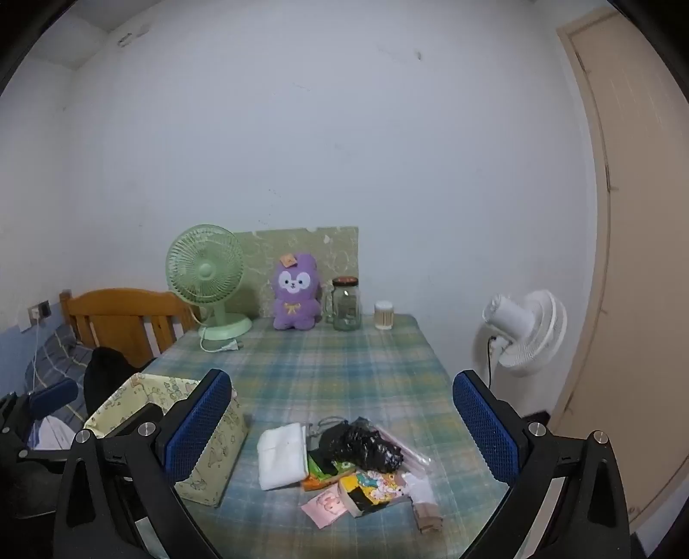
| closest to lens, the purple plush seen at x=295, y=284 or the pink card seen at x=326, y=507 | The pink card. |
| the purple plush seen at x=295, y=284 width (real) | 12 cm. |
| length (the purple plush seen at x=295, y=284) | 22 cm. |
